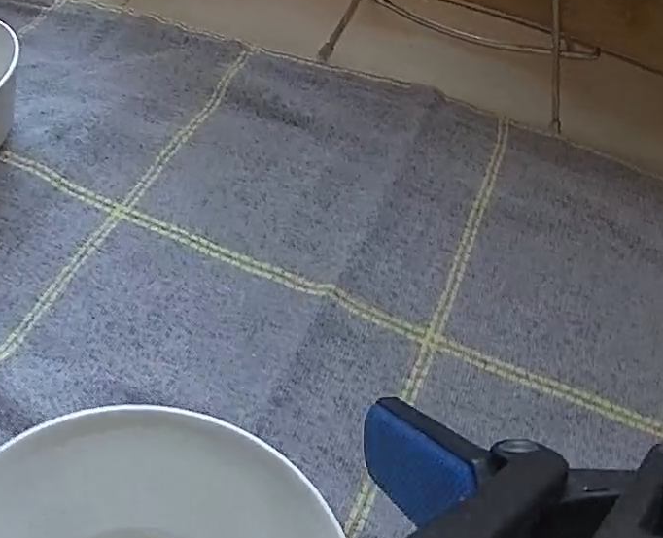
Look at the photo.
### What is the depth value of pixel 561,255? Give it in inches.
13.4 in

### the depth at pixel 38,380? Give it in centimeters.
26.4 cm

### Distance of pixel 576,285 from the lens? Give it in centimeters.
33.1 cm

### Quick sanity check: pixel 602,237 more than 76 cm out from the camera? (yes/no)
No

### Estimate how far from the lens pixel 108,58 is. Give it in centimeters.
39.6 cm

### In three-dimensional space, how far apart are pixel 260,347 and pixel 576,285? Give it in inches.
6.0 in

